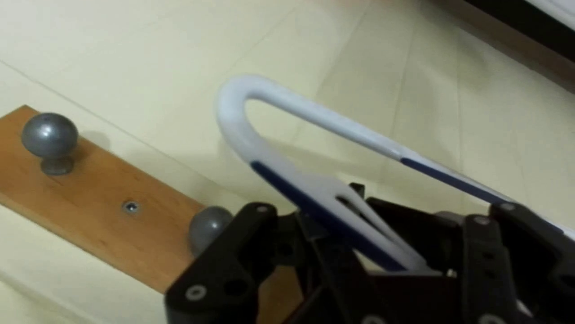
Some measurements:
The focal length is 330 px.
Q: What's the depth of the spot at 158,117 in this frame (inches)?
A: 9.9 in
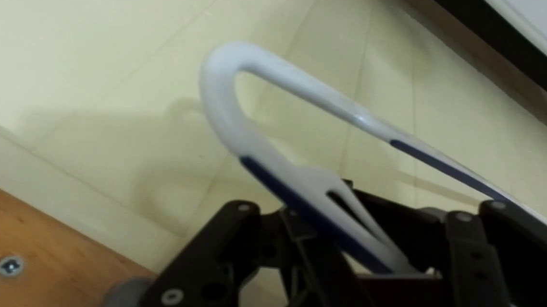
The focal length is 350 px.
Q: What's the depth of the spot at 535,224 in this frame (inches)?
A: 4.4 in
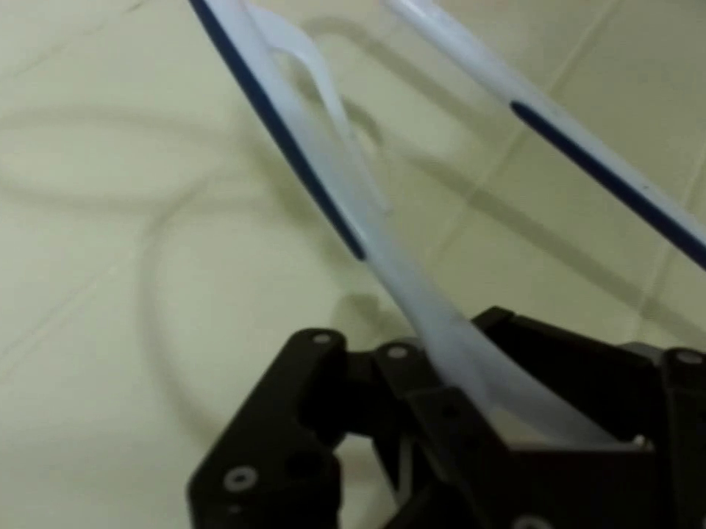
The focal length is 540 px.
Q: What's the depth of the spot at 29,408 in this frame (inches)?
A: 6.6 in
